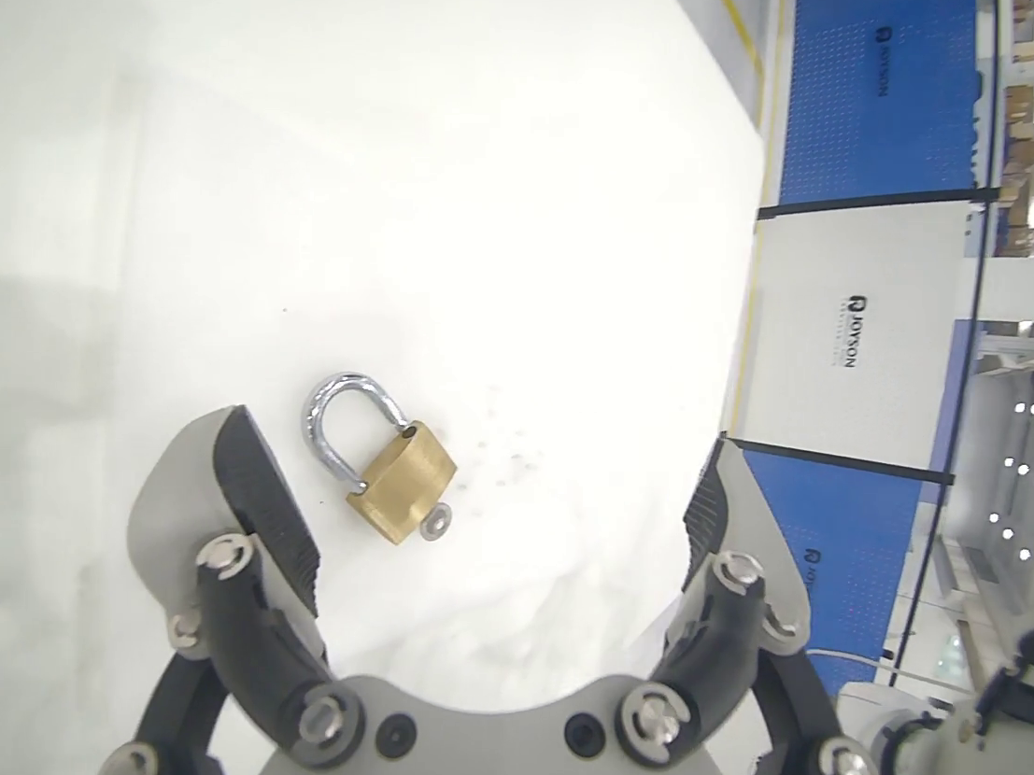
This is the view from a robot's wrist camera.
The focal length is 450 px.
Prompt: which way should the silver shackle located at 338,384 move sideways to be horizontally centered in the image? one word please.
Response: right

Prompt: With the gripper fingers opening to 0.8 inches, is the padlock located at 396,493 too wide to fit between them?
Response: yes

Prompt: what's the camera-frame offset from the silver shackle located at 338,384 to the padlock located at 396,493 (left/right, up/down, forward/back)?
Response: right: 0.7 inches, down: 1.7 inches, forward: 0.7 inches

